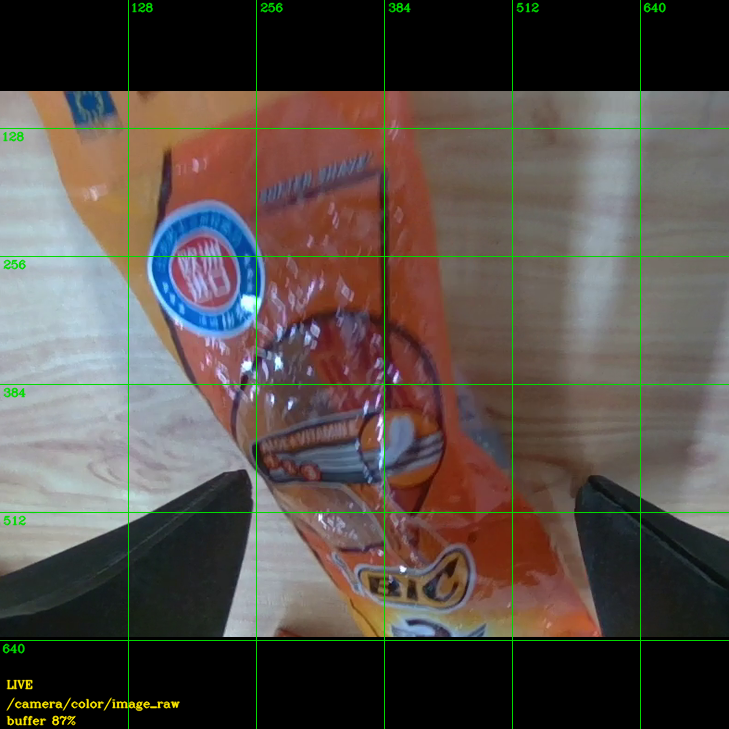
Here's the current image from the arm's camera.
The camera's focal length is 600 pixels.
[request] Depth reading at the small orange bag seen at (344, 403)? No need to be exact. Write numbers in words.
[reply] eleven centimetres
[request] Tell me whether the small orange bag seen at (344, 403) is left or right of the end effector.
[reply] left
